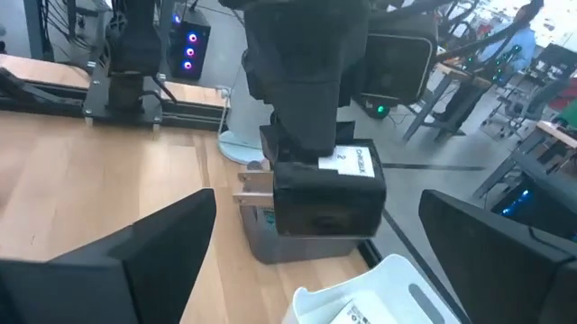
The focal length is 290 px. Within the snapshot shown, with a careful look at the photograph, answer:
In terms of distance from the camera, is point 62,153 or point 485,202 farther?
point 485,202

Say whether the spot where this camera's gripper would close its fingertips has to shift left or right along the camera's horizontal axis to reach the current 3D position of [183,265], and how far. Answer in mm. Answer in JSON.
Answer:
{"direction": "left", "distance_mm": 41}

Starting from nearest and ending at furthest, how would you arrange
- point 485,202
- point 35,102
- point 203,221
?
point 203,221 → point 35,102 → point 485,202

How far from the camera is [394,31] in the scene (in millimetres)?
181

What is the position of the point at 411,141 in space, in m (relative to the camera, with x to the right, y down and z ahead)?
(1.414, -0.222, 3.341)

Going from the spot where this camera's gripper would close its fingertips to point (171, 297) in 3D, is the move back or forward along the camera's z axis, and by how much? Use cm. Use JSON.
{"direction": "back", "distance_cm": 2.6}

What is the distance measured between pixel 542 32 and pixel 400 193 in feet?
8.91

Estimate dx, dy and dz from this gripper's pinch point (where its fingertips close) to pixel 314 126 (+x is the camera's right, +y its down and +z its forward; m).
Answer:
(0.000, -0.032, 0.004)

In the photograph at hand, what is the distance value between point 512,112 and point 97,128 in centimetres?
445.0

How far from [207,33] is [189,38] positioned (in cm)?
17.5

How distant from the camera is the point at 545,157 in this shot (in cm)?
257.3

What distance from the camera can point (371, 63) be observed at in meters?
0.19

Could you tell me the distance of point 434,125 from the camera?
3626mm

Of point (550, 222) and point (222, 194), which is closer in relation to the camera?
point (222, 194)

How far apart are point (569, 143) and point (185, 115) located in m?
2.99

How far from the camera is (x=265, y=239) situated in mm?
390

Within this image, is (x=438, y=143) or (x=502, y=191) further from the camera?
(x=438, y=143)

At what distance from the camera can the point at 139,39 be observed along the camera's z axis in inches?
17.86

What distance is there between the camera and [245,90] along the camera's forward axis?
0.51 meters

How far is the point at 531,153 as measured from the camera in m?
2.67

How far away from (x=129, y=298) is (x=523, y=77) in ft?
15.24

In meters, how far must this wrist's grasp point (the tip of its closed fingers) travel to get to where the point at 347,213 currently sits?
0.01

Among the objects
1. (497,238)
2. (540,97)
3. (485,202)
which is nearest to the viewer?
(497,238)

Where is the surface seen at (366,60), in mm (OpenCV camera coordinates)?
(52, -67, 195)

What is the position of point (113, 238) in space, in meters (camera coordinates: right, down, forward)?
(-0.042, 0.019, 0.069)

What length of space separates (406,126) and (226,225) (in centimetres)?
364.0

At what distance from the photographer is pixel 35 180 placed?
0.38 m
